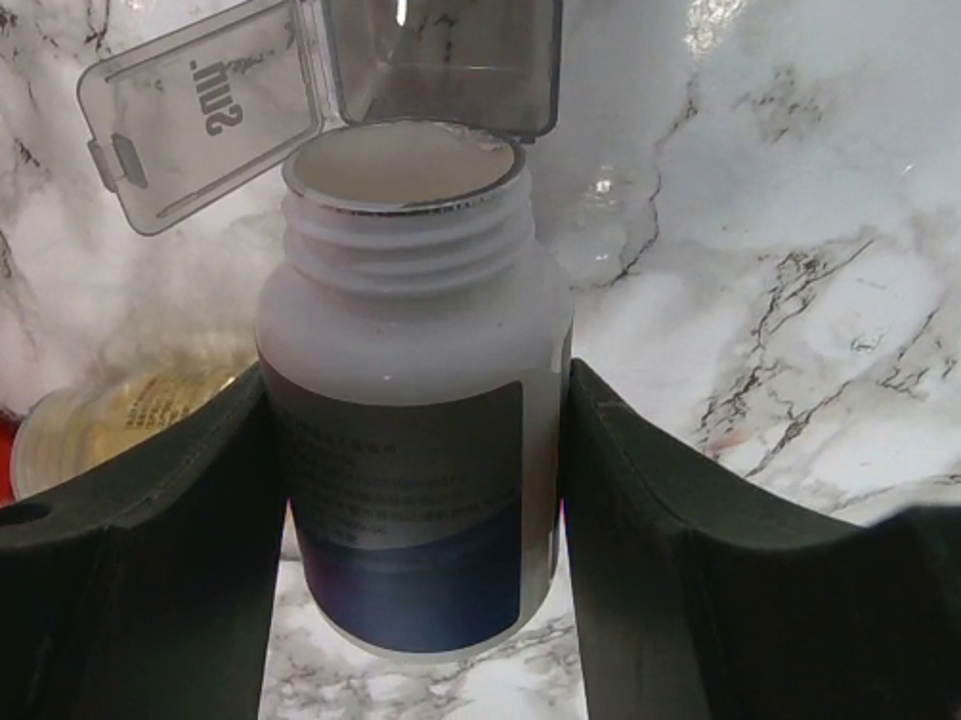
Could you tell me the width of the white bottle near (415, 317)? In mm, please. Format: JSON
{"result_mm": 44}

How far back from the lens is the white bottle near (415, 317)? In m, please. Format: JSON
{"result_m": 0.10}

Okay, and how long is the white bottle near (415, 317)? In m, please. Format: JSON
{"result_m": 0.09}

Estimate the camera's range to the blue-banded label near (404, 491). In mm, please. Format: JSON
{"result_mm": 108}

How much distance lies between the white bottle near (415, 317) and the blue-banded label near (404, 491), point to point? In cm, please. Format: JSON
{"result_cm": 3}

